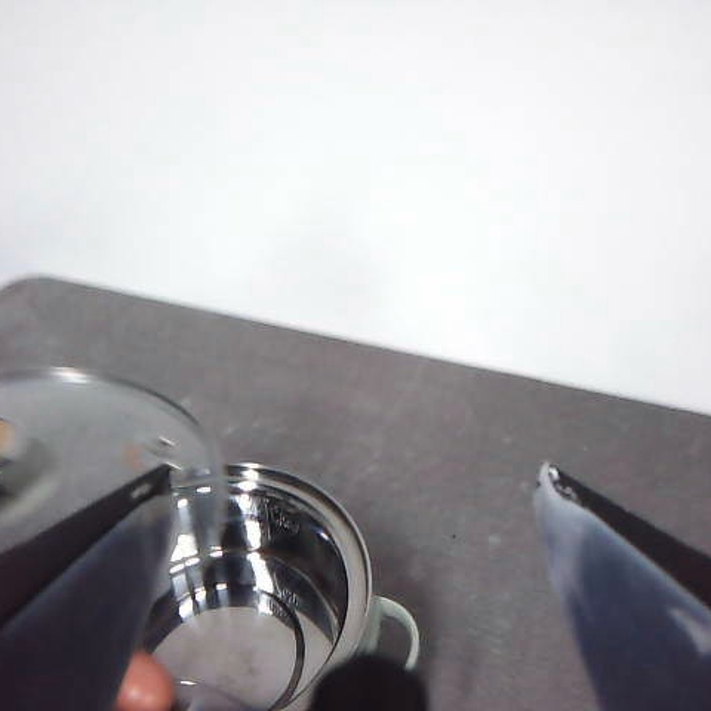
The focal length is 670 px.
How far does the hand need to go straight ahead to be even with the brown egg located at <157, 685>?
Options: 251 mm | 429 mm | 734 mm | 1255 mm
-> 251 mm
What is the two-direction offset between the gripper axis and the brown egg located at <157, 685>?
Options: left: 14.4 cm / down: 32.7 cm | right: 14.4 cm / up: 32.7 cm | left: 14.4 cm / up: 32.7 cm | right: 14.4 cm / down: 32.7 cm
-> left: 14.4 cm / down: 32.7 cm
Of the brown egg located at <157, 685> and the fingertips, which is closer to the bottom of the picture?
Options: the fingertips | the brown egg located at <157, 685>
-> the brown egg located at <157, 685>
